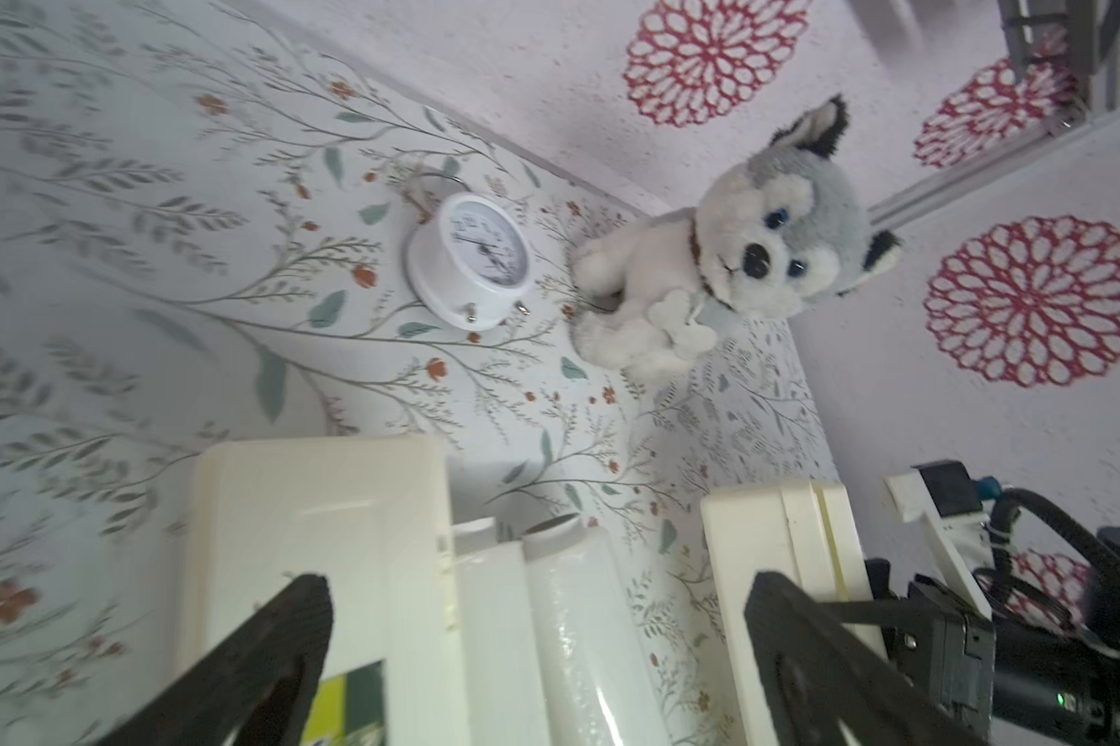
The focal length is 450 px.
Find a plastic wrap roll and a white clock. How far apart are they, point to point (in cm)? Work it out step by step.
Plastic wrap roll: pixel (603, 702), depth ≈ 22.5 cm
White clock: pixel (469, 249), depth ≈ 32.0 cm
Difference across the image ≈ 24.7 cm
Depth difference = 32.0 - 22.5 = 9.5 cm
Straight-line distance = √(difference across the image² + depth difference²) = √(24.7² + 9.5²) = 26.5 cm
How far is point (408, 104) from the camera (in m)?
0.395
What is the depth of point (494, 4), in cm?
38.0
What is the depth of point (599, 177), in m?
0.550
